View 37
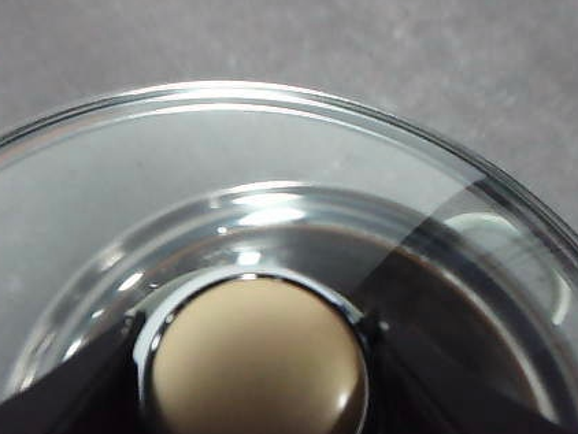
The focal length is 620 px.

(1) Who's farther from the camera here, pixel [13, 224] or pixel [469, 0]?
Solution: Depth comparison of pixel [13, 224] and pixel [469, 0]: the farther is pixel [469, 0].
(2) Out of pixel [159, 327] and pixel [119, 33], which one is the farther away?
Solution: Out of pixel [159, 327] and pixel [119, 33], the one further from the camera is pixel [119, 33].
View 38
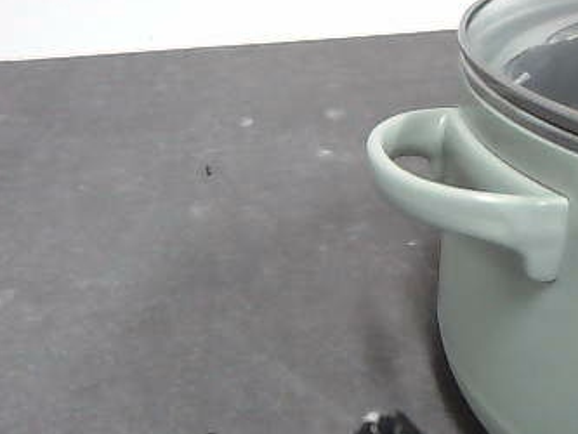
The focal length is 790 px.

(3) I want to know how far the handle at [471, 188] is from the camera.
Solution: The handle at [471, 188] has a depth from the camera of 226 mm.
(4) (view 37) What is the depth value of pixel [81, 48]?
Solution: From the look of it, pixel [81, 48] is 562 mm from the camera.
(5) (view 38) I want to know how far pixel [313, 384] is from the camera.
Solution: Pixel [313, 384] lies at roughly 331 mm from the camera.
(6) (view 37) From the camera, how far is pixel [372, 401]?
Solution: The estimated depth of pixel [372, 401] from the camera is 113 mm.
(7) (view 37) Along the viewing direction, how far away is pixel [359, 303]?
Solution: The camera sees pixel [359, 303] at a depth of 174 mm.
